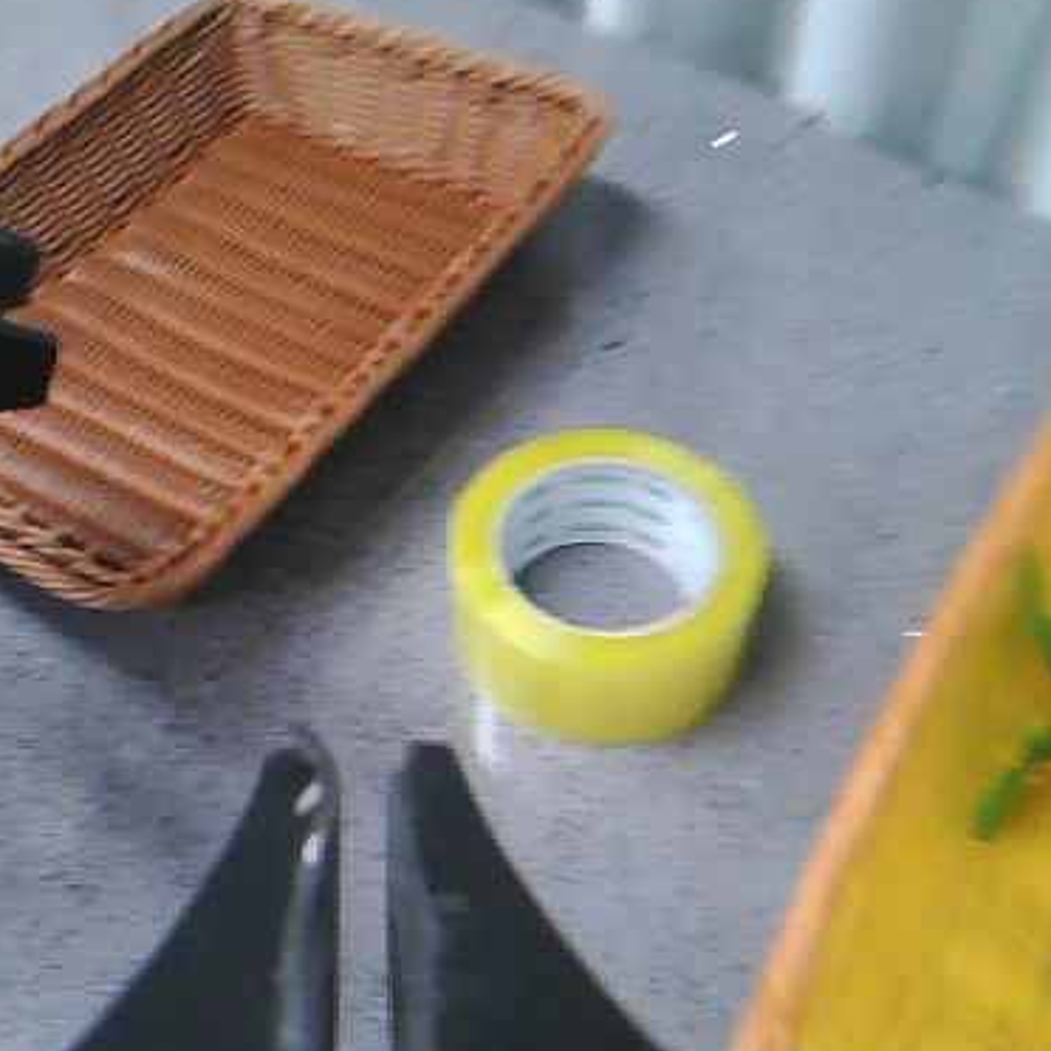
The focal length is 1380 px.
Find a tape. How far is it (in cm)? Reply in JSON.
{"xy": [620, 487], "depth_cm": 53.0}
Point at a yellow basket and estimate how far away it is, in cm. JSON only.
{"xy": [1007, 1007], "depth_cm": 41.1}
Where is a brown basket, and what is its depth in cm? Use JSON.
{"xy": [266, 204], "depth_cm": 69.9}
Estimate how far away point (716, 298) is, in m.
0.64
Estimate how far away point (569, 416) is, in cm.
60.1
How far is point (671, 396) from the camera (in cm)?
60.4
